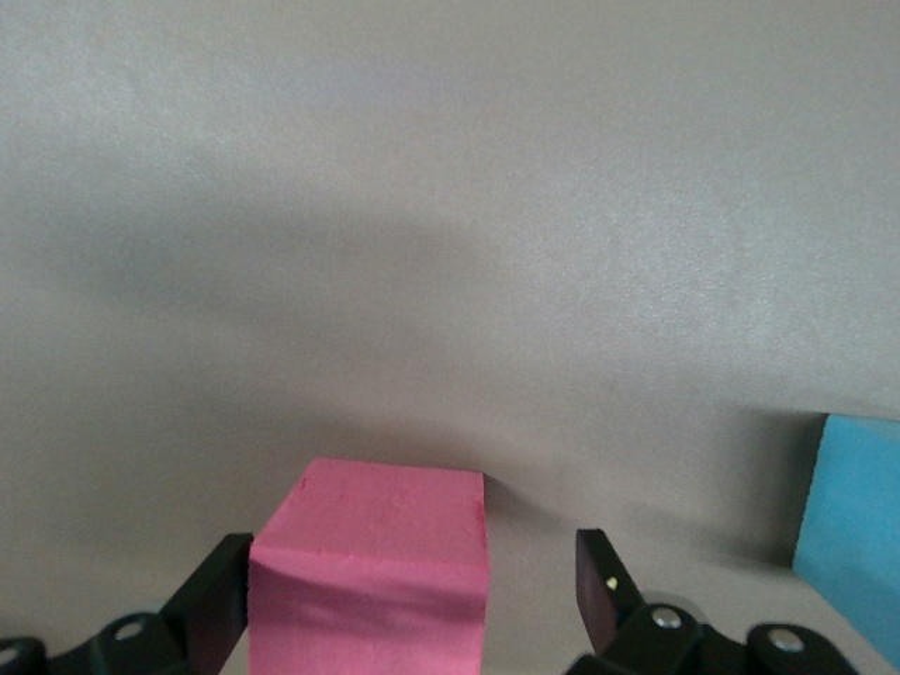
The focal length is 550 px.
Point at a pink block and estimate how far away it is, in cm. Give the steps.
Location: (370, 573)
Edges: (251, 566), (487, 566)
Apparent span = 487 − 251 = 236 px
True span ≈ 5.8 cm
Depth = focal length × true span / apparent span = 550 × 5.8 / 236 = 13.5 cm
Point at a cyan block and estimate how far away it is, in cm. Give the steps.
Location: (848, 547)
Edges: (846, 416), (846, 618)
Apparent span = 618 − 416 = 202 px
True span ≈ 6.3 cm
Depth = focal length × true span / apparent span = 550 × 6.3 / 202 = 17.2 cm
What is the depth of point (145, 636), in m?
0.100
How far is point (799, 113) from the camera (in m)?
0.172
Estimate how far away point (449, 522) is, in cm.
15.5
